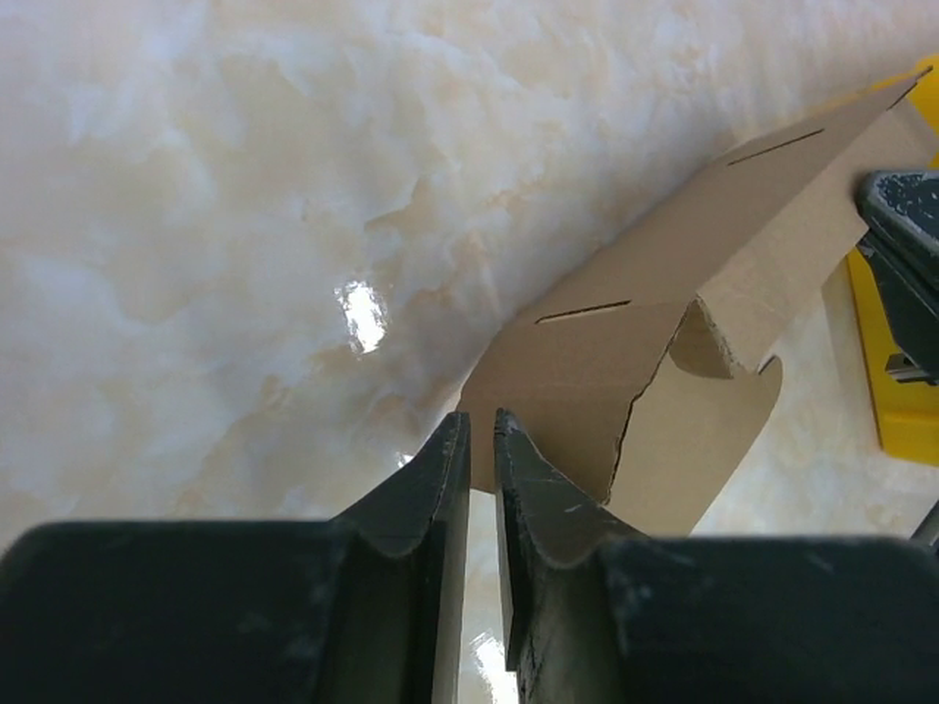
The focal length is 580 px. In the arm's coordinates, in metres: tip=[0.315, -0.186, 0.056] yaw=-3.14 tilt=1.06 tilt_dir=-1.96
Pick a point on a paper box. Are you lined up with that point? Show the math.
Paper box: at (627, 370)
Where the gripper would land if lowered vertically: (408, 420)
Gap right in the picture ≈ 0.017 m
Gap up in the picture ≈ 0.014 m
Picture right, in the arm's axes = (cos(yaw), sin(yaw)) = (cos(-3.14), sin(-3.14)) = (-1.000, -0.002)
Picture up, in the arm's axes = (-sin(yaw), cos(yaw)) = (0.002, -1.000)
Move = gap right × picture right + gap up × picture up = 0.017 × (-1.000, -0.002) + 0.014 × (0.002, -1.000) = (-0.017, -0.014) m
Target = tip + move = (0.315, -0.186) + (-0.017, -0.014) = (0.298, -0.200) m
Distance to move = √((-0.017)² + (-0.014)²) = 0.022 m
Lined up (within 0.02 m)? 0.022 ≥ 0.02, so no
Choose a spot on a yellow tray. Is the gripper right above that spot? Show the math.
Yellow tray: at (904, 407)
Where the gripper would land if lowered vertically: (408, 420)
Gap right in the picture ≈ 0.326 m
Gap up in the picture ≈ -0.001 m
Picture right, in the arm's axes = (cos(yaw), sin(yaw)) = (cos(-3.14), sin(-3.14)) = (-1.000, -0.002)
Picture up, in the arm's axes = (-sin(yaw), cos(yaw)) = (0.002, -1.000)
Move = gap right × picture right + gap up × picture up = 0.326 × (-1.000, -0.002) + (-0.001) × (0.002, -1.000) = (-0.326, 0.000) m
Target = tip + move = (0.315, -0.186) + (-0.326, 0.000) = (-0.011, -0.186) m
Distance to move = √((-0.326)² + 0.000²) = 0.326 m
Lined up (within 0.02 m)? 0.326 ≥ 0.02, so no
